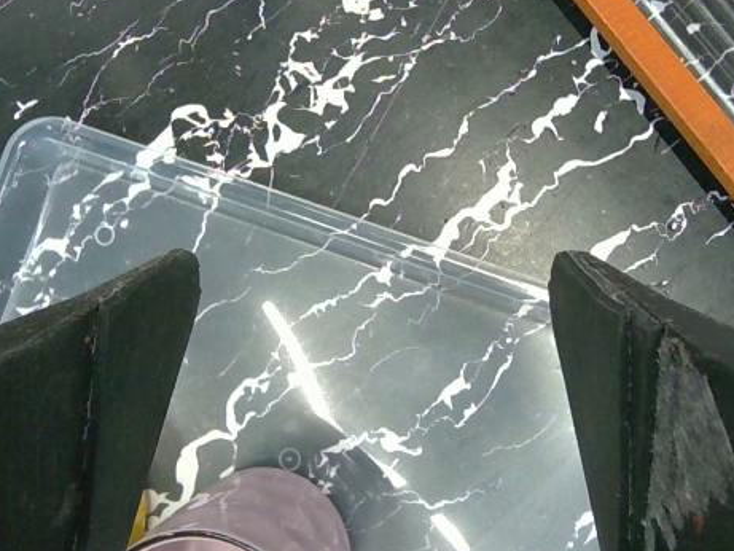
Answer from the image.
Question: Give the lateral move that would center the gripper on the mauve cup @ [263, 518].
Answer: Looks like 4.8 cm left.

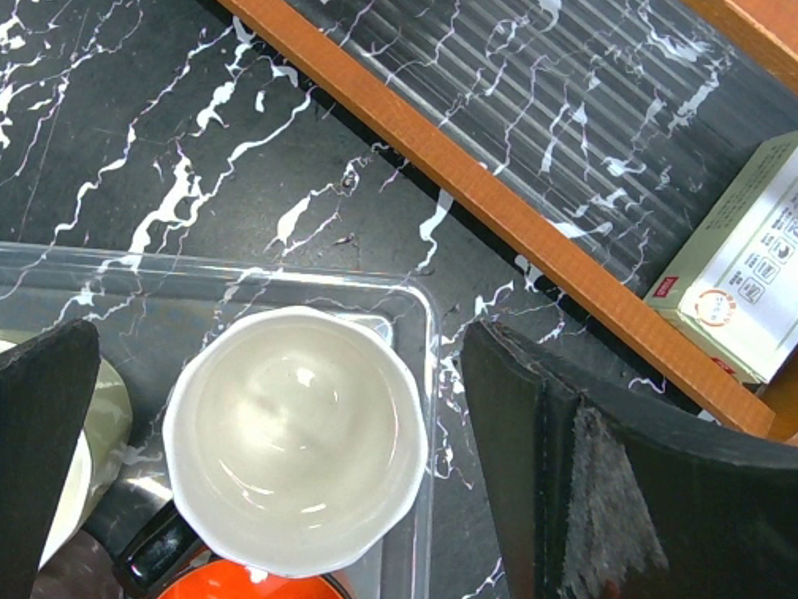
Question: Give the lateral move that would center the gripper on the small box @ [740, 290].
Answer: Looks like 20.7 cm right.

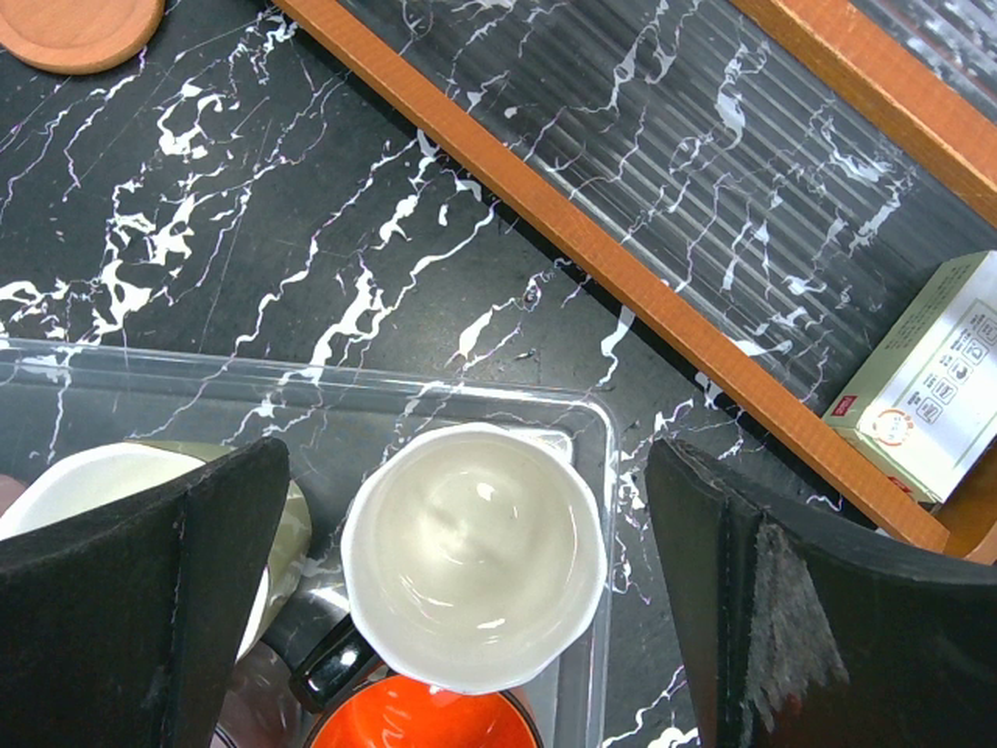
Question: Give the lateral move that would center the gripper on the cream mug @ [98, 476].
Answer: Looks like 11.5 cm left.

